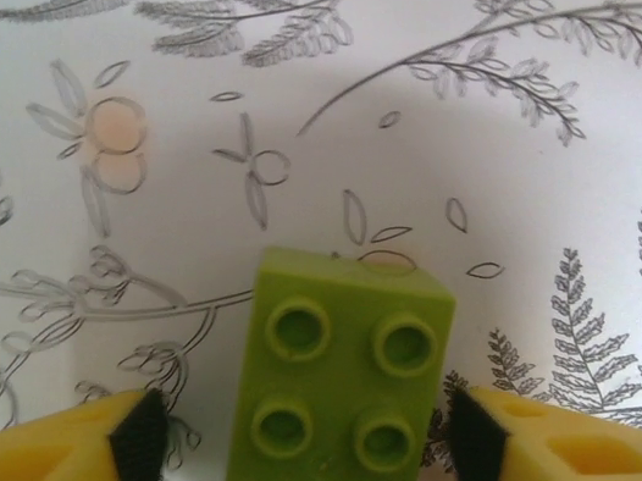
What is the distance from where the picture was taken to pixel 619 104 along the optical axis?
9.0 centimetres

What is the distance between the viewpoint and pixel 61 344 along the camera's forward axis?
0.302 feet

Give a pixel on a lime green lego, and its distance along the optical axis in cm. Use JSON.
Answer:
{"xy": [336, 394], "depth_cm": 7.5}

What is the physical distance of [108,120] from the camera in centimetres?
8.6

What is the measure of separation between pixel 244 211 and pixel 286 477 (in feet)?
0.154

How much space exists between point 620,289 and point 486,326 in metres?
0.027

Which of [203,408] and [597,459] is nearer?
[597,459]

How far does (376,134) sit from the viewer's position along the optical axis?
0.088m

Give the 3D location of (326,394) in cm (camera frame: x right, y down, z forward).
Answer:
(0.1, 2.4, 7.5)

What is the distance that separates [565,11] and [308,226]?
0.060 m

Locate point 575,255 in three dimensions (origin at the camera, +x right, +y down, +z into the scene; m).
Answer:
(0.049, 0.003, 0.094)

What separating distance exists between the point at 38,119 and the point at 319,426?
0.244 ft

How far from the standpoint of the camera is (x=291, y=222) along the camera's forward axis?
90 millimetres

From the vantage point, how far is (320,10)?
0.277 feet

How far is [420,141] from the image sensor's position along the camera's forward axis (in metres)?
0.089

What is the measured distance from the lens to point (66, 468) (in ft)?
0.201
